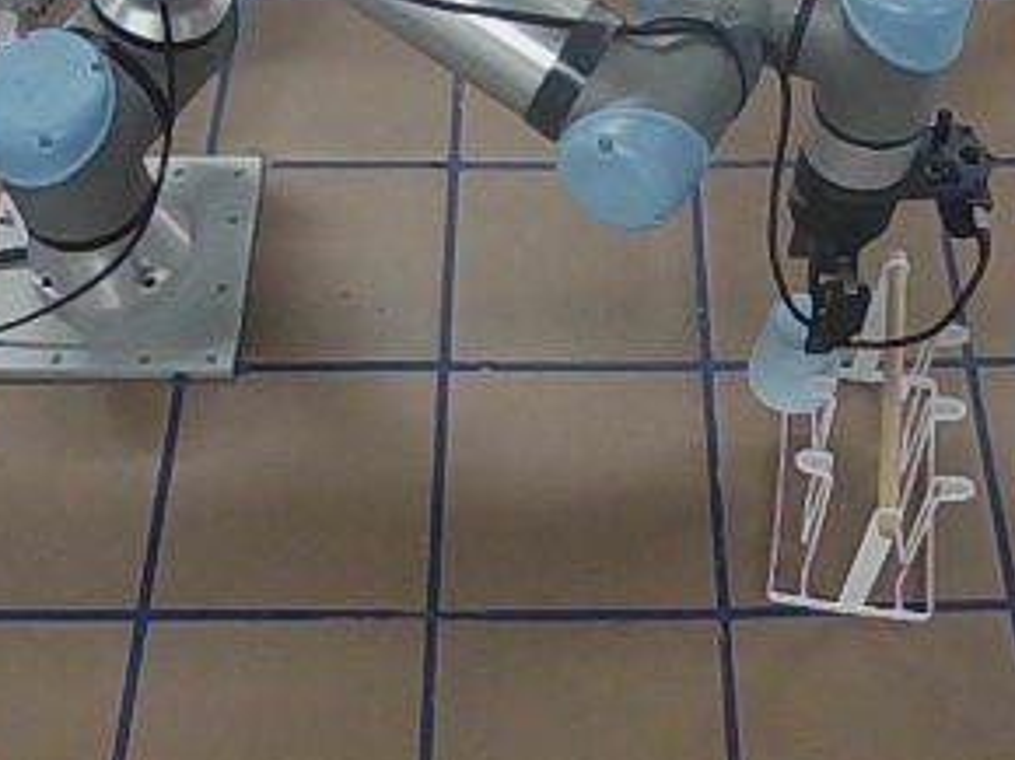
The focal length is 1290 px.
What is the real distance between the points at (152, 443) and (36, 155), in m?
0.26
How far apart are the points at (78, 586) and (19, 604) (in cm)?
4.8
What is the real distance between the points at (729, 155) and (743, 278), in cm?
15.2
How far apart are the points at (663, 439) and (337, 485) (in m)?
0.29
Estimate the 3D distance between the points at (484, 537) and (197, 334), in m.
0.34
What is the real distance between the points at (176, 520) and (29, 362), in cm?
22.0
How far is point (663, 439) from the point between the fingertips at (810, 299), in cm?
20.4
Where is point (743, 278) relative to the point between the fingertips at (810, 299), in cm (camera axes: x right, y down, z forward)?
-2.2, -4.2, 21.9
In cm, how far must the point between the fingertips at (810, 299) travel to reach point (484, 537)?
33.4
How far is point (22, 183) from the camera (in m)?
1.05
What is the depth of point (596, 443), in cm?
114.1
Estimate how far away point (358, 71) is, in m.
1.36
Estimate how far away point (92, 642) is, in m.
1.05
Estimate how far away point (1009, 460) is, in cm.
112.7
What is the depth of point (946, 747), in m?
1.00
